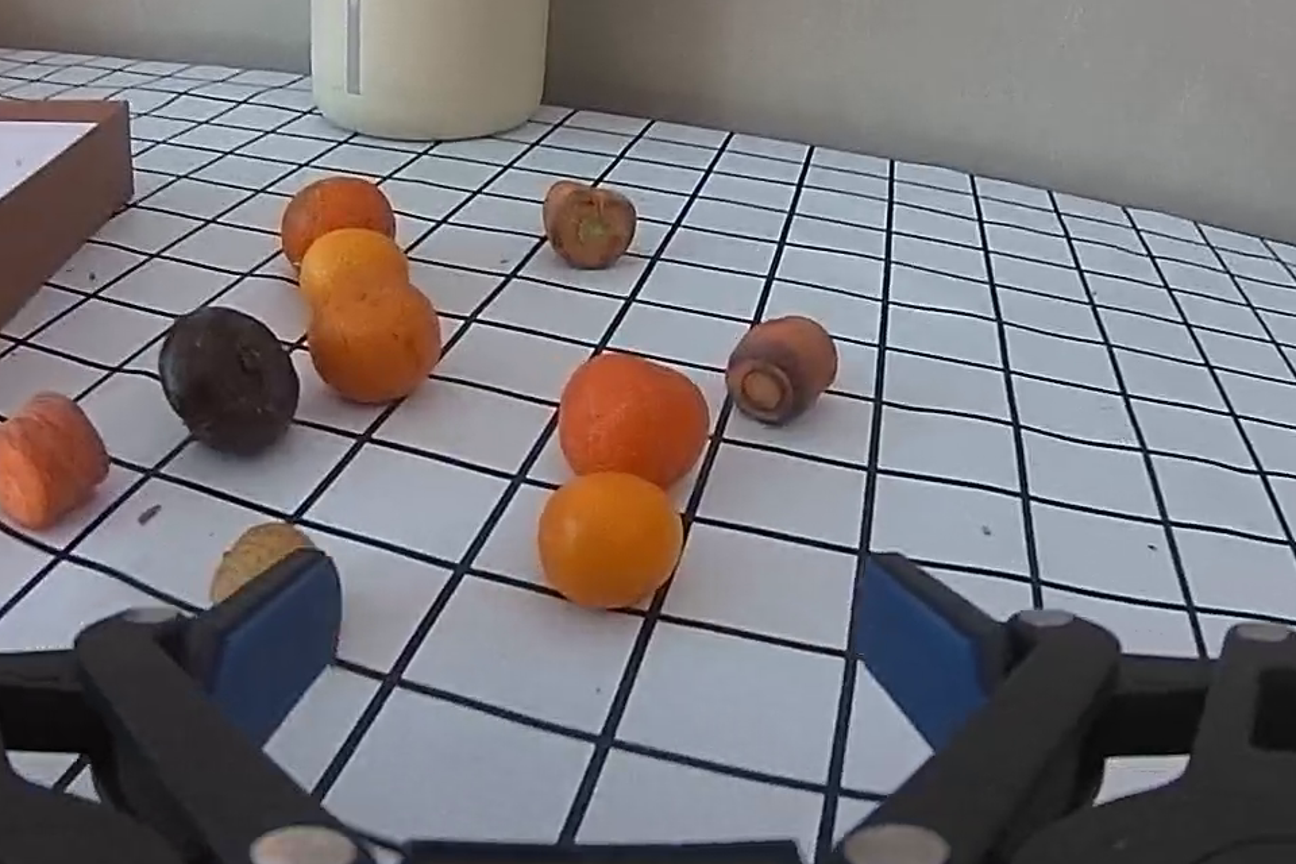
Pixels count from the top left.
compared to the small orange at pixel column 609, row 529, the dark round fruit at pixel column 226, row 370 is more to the left in this shot.
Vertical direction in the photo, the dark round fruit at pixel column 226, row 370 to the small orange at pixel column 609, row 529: down.
